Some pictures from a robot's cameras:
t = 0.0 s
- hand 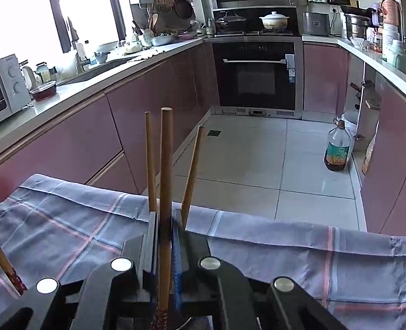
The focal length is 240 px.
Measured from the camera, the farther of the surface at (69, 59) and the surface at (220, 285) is the surface at (69, 59).
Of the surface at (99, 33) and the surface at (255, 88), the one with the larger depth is the surface at (255, 88).
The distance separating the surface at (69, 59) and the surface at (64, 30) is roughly 0.36 metres.
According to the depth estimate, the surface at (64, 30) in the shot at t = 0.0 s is 1.33 metres from the camera.
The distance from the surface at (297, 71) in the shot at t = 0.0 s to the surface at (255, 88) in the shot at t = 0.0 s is 0.44 metres.
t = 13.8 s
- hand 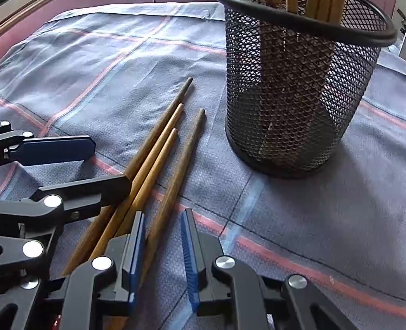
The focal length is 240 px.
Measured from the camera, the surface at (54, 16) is 0.50 metres away.
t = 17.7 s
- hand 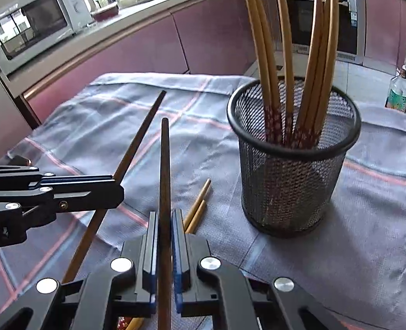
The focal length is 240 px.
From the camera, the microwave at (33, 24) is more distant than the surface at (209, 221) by 0.39 metres.
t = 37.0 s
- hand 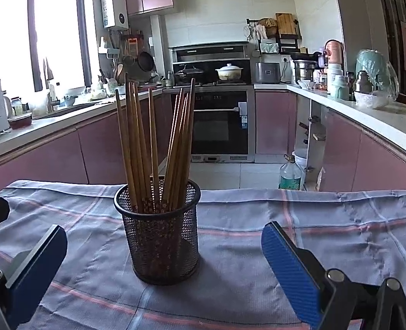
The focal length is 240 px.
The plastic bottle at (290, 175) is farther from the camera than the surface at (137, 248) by 1.45 metres.
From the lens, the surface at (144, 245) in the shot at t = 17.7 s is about 0.09 metres away.
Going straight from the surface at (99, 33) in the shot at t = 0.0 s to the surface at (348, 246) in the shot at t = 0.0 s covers 2.19 metres.
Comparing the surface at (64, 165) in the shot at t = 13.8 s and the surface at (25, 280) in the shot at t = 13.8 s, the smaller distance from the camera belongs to the surface at (25, 280) in the shot at t = 13.8 s.
